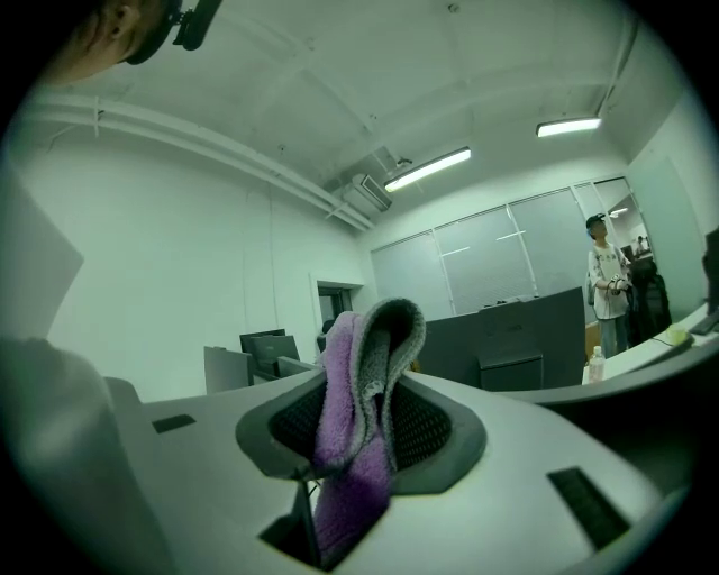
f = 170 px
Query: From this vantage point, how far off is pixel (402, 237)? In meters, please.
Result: 2.81 m
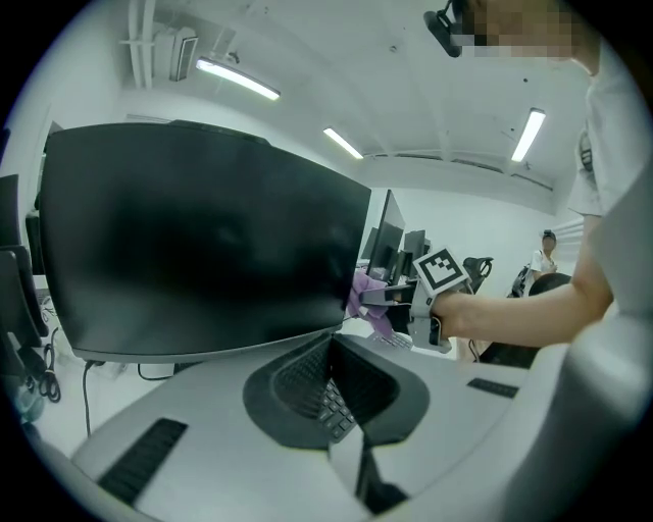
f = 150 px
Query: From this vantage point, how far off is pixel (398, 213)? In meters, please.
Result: 0.57 m
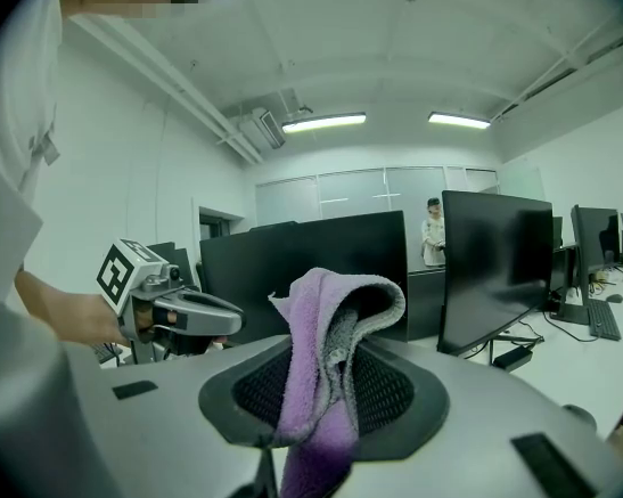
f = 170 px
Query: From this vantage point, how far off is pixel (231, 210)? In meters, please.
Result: 2.75 m
